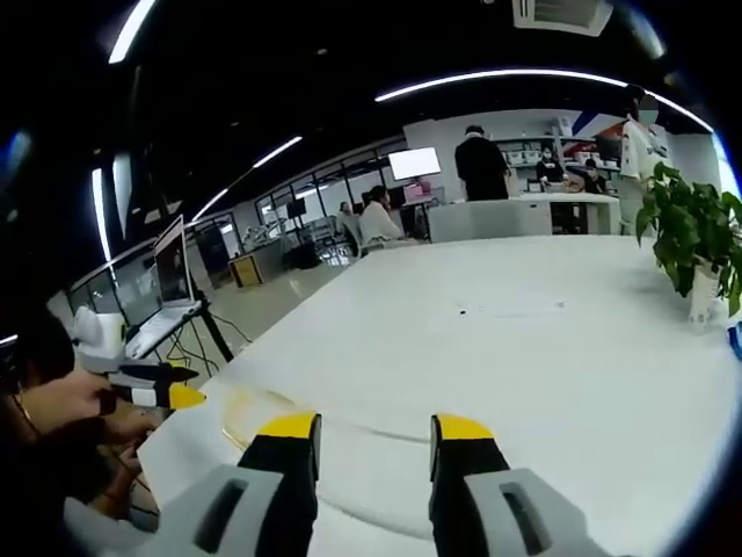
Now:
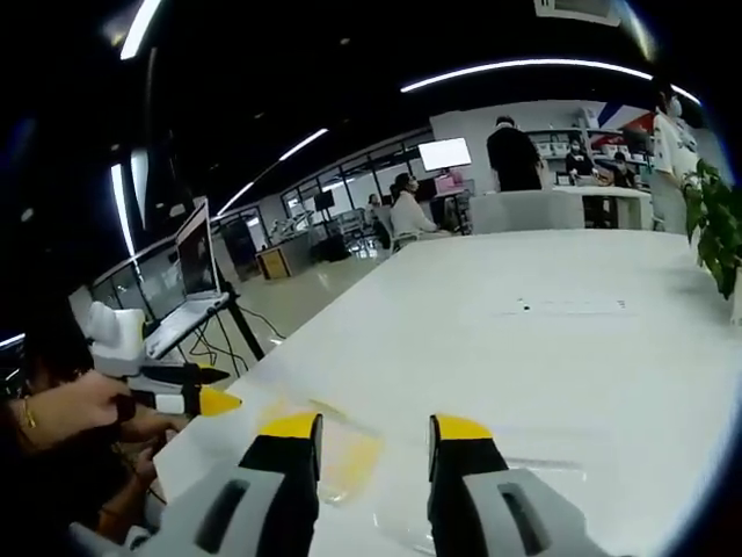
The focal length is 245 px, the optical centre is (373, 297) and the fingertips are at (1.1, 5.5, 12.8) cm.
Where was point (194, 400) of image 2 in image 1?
[164, 395]
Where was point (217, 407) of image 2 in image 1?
[185, 401]
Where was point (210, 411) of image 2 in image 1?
[179, 404]
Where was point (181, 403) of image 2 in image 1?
[153, 396]
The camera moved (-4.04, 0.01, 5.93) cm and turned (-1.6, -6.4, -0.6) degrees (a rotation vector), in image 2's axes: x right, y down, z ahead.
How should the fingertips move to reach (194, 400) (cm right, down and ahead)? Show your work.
Match in image 1: (164, 395)
Lens distortion: too large to triangulate
Depth ≈ 18.4 cm
Right of the camera ≈ -18.3 cm
Down from the camera ≈ 10.5 cm
From the fingertips = (right, down, depth) − fingertips = (-18.3, 10.5, 18.4) − (1.1, 5.5, 12.8) = (-19.4, 5.0, 5.6) cm
If I closed now, would that point be between the fingertips? no
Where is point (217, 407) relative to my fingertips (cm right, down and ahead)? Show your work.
Match in image 1: (185, 401)
Lens distortion: too large to triangulate
Depth ≈ 19.9 cm
Right of the camera ≈ -16.3 cm
Down from the camera ≈ 11.5 cm
From the fingertips = (right, down, depth) − fingertips = (-16.3, 11.5, 19.9) − (1.1, 5.5, 12.8) = (-17.4, 6.0, 7.1) cm
If I closed now, would that point be between the fingertips? no
